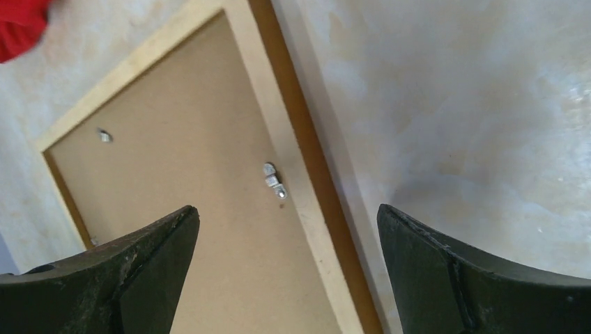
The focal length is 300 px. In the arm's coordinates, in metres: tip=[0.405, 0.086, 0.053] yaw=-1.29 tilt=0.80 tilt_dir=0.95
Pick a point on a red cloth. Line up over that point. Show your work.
Red cloth: at (23, 19)
Going straight down, the gripper lands at: (306, 199)
Offset right in the image ≈ -0.262 m
Offset up in the image ≈ 0.111 m
Image right, in the arm's axes = (cos(yaw), sin(yaw)) = (cos(-1.29), sin(-1.29)) = (0.277, -0.961)
Image up, in the arm's axes = (-sin(yaw), cos(yaw)) = (0.961, 0.277)
Move = offset right * image right + offset up * image up = -0.262 * (0.277, -0.961) + 0.111 * (0.961, 0.277) = (0.034, 0.283) m
Target = tip + move = (0.405, 0.086) + (0.034, 0.283) = (0.439, 0.369) m
Length of the move = sqrt(0.034^2 + 0.283^2) = 0.285 m
Lined up to begin with (within 0.02 m)? 0.285 >= 0.02, so no
